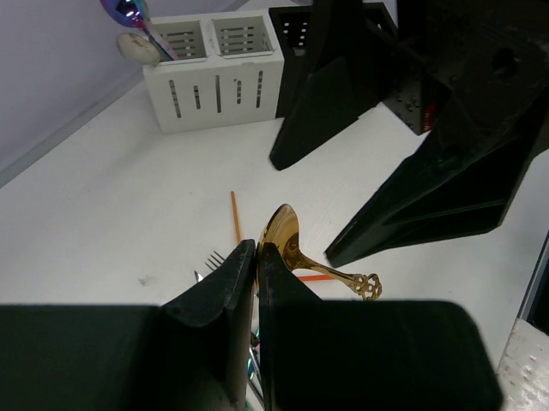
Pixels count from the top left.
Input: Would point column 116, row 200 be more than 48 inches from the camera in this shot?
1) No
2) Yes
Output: 1
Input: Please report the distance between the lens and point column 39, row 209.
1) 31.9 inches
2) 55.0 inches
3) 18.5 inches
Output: 3
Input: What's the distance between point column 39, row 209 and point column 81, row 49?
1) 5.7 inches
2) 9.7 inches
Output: 2
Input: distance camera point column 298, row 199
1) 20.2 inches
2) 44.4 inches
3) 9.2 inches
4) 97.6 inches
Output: 1
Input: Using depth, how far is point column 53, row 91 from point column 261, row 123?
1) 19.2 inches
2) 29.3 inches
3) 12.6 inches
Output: 3
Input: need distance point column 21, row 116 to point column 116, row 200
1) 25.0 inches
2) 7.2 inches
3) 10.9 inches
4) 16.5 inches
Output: 2
